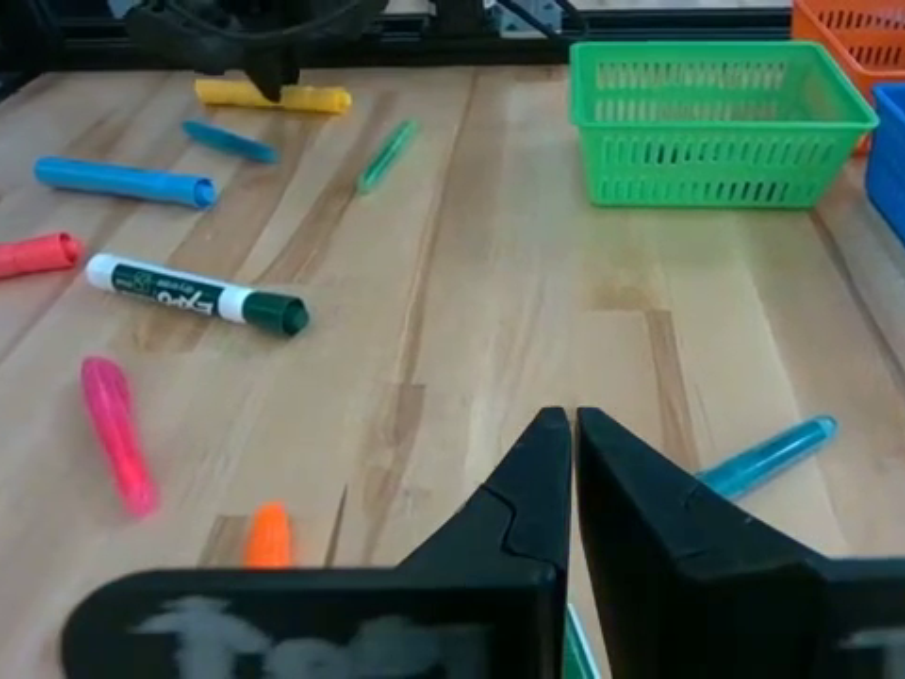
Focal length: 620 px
If I nudge the pink marker @ (104, 383) closer to the green cap @ (276, 312), which way does it travel in the photo, left or right?
Answer: Right.
If the blue marker @ (80, 176) slid steadily leftward across the picture while the green cap @ (276, 312) stayed put, would their side-to-side gap shrink at first?
Answer: No.
Does the pink marker @ (104, 383) come before or after the image centre in a right-to-left scan?
Answer: After.
Sweeping your eyes across from the right edge, would the blue marker @ (80, 176) be seen before or after the midpoint?
Answer: After.
Towing the pink marker @ (104, 383) and the blue marker @ (80, 176) away from the lens together, is the blue marker @ (80, 176) the trailing one?
Answer: No.
